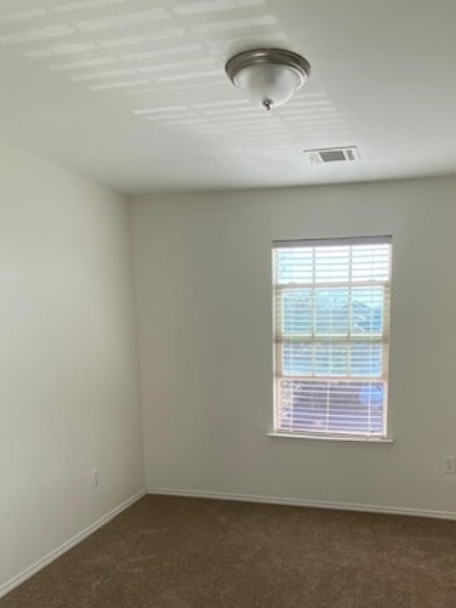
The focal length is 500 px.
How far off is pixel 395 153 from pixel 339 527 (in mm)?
2555

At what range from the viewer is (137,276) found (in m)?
4.35

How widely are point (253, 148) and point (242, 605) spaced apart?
2581mm

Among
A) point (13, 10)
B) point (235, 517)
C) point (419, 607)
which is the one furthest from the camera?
point (235, 517)

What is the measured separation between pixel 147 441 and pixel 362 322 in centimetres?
213

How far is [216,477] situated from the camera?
414cm

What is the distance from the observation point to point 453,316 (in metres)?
3.48

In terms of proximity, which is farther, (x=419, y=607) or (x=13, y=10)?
(x=419, y=607)

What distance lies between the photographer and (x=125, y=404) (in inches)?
163

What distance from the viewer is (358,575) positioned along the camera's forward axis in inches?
107

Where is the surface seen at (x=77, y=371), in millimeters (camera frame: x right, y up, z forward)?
(-1029, -507, 3599)

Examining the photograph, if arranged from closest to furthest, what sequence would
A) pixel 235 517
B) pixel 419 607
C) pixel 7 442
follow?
pixel 419 607 < pixel 7 442 < pixel 235 517

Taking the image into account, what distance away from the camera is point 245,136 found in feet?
9.46

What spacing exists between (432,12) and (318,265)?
7.47ft

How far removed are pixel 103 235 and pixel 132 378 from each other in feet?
3.79

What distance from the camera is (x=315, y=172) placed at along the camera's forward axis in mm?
3538

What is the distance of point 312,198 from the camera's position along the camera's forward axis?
12.8 ft

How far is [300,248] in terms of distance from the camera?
3.93 meters

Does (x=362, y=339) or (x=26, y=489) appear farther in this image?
(x=362, y=339)

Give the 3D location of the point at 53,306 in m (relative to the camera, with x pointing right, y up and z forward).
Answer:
(-1.10, -0.06, 3.42)

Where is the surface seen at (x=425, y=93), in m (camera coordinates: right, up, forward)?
(0.87, 0.88, 2.26)

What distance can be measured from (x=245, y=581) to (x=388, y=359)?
1903 mm

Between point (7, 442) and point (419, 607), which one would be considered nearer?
point (419, 607)
